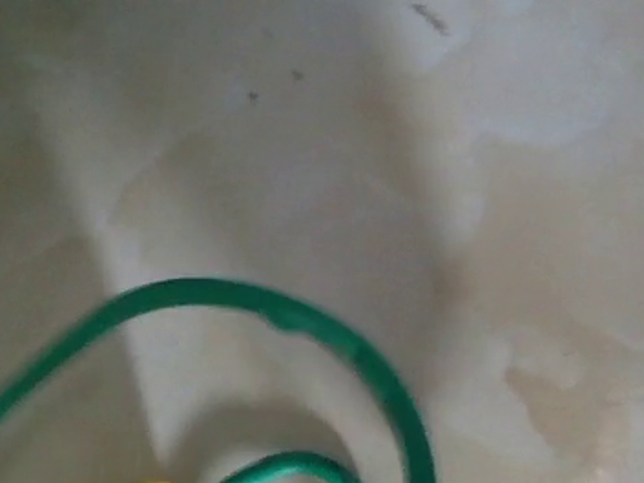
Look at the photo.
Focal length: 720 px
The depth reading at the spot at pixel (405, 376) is 11 cm.
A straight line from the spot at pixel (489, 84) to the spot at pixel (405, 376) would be 5 cm long.
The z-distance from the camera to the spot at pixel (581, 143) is 12 cm.
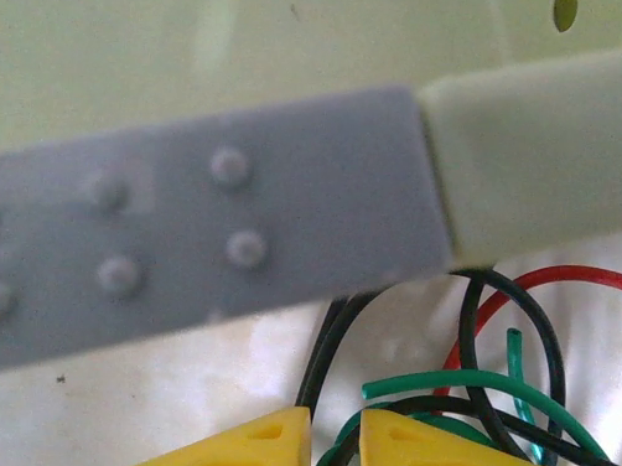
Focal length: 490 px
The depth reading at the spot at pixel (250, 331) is 11 cm.
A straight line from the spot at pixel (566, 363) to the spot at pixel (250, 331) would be 8 cm long.
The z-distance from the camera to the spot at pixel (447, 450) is 7 cm.
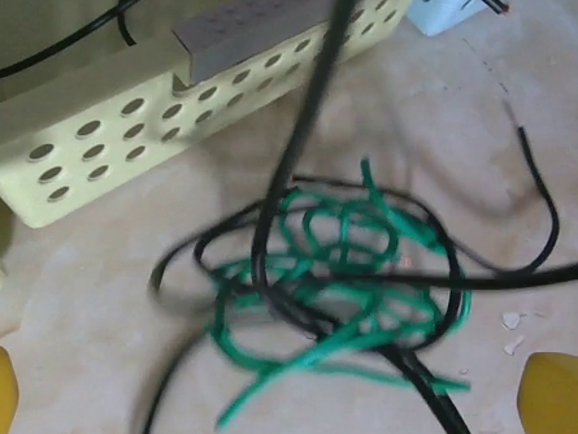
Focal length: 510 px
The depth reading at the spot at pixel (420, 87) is 25 cm.
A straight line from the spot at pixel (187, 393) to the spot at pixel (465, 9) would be 22 cm long.
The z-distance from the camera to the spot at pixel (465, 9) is 26 cm.
